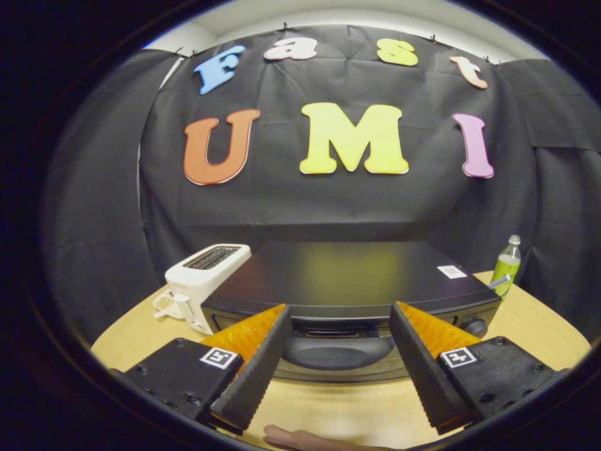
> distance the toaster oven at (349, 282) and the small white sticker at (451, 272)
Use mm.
Best guess: 136 millimeters.
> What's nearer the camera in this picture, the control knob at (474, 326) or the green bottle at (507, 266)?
That would be the control knob.
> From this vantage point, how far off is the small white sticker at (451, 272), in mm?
About 202 millimeters from the camera.
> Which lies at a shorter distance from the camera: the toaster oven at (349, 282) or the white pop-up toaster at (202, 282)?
The toaster oven, I think.
